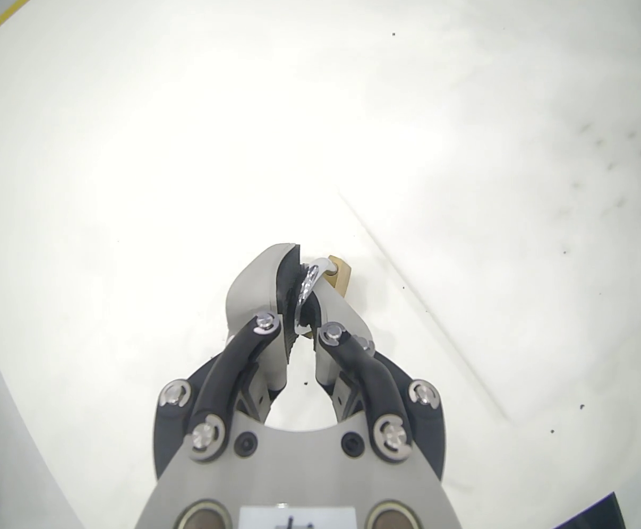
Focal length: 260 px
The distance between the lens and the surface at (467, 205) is 16.9 cm.
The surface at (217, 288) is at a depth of 17.6 cm.
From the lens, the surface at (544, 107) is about 16.5 cm away.
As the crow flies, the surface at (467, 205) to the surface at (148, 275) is 22.6 cm.
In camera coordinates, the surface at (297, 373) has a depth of 17.5 cm.
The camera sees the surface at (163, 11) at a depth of 17.6 cm.
